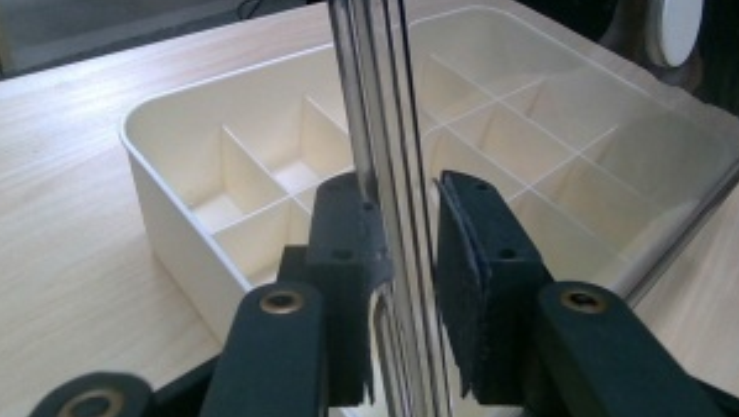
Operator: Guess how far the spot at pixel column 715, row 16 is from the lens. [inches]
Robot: 10 inches.
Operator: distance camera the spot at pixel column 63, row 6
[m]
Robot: 1.60 metres.
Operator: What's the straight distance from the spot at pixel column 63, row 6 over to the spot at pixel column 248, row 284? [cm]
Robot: 180 centimetres.
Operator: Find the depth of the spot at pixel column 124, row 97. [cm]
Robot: 36 centimetres.
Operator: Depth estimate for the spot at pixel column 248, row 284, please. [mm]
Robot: 192 millimetres.
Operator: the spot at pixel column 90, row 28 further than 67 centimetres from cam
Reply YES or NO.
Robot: YES.
